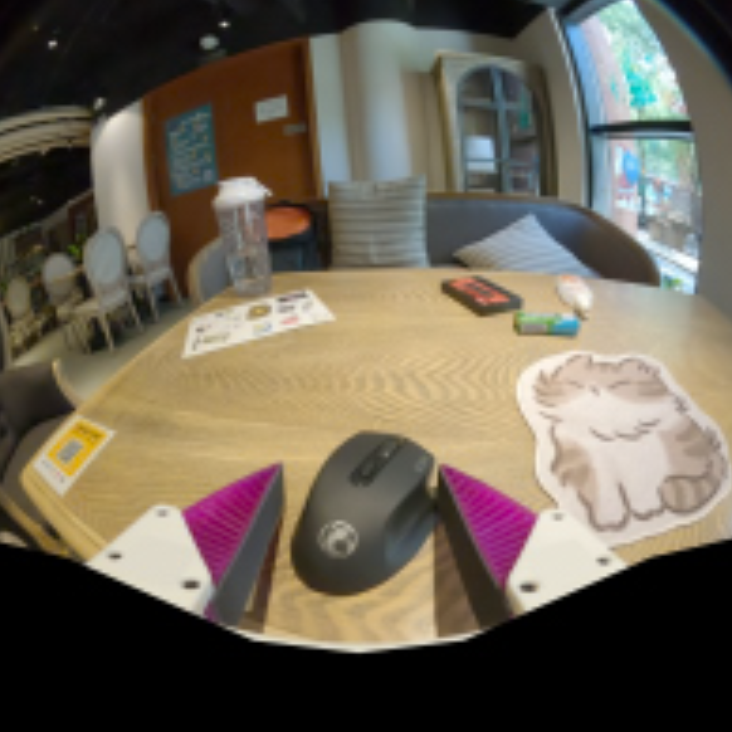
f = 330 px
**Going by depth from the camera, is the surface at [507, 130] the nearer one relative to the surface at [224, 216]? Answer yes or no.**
no

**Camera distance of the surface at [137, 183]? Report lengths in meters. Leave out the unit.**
2.49

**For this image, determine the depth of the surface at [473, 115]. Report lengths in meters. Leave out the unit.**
1.81

